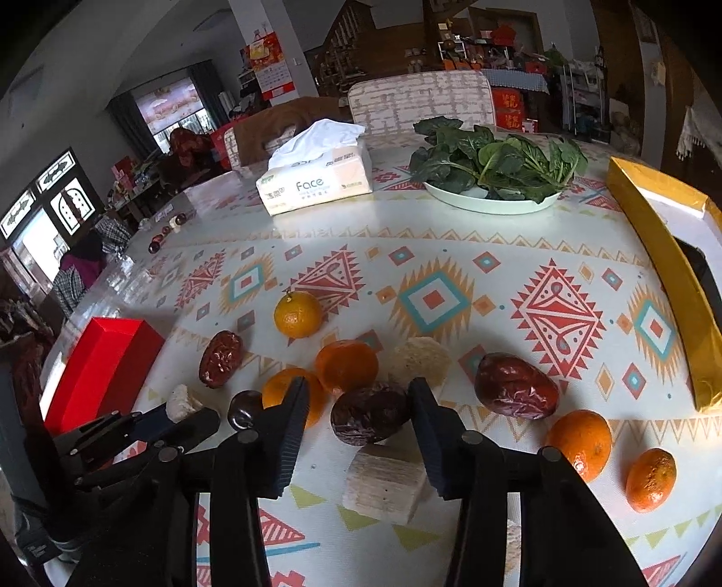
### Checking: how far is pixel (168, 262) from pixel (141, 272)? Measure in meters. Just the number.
0.112

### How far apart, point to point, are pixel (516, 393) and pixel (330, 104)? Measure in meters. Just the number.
0.884

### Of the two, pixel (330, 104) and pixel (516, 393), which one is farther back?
pixel (330, 104)

